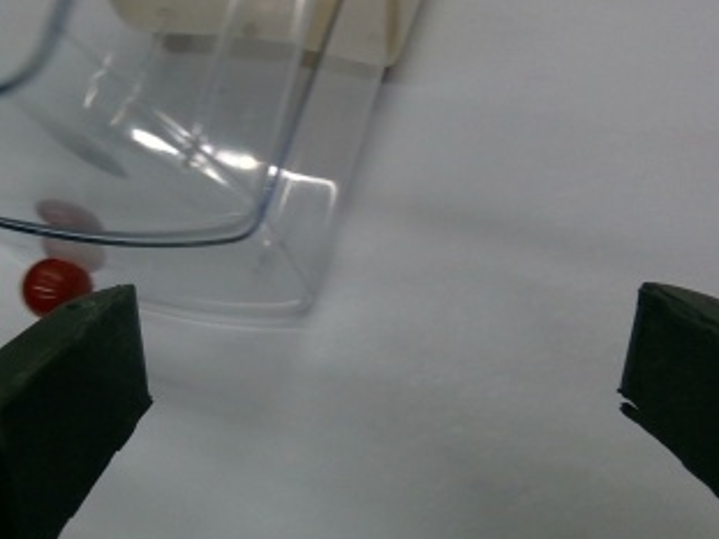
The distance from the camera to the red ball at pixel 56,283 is 12.7cm.
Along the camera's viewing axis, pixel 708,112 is 19.0cm out.
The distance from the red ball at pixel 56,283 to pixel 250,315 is 5.6cm.
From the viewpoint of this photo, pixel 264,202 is 18.4cm away.
